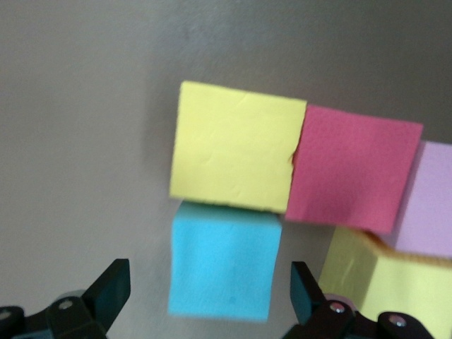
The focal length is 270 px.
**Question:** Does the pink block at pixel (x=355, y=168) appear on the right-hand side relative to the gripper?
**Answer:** Yes

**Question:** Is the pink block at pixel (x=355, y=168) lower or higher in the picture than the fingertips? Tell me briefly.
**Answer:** In the picture, the pink block at pixel (x=355, y=168) appears higher than the fingertips.

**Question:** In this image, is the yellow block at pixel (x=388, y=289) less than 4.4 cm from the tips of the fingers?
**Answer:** No

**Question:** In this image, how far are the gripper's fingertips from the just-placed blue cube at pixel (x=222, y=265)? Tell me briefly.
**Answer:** Straight-line range from the fingertips to the just-placed blue cube at pixel (x=222, y=265): 22 mm.

